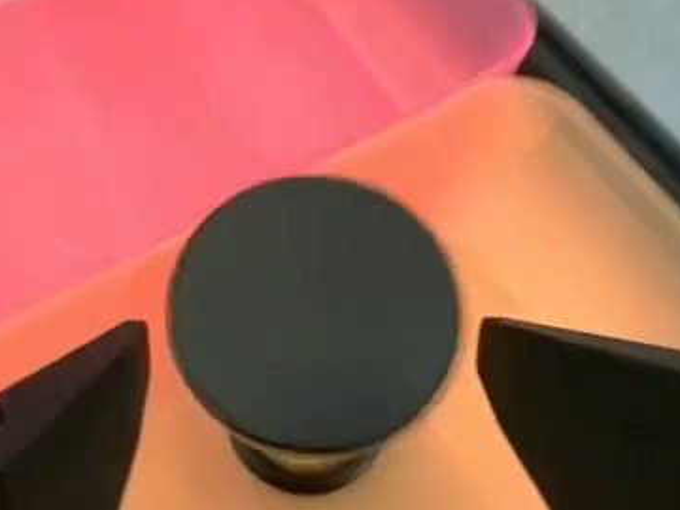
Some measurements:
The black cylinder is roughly 4.5 centimeters across.
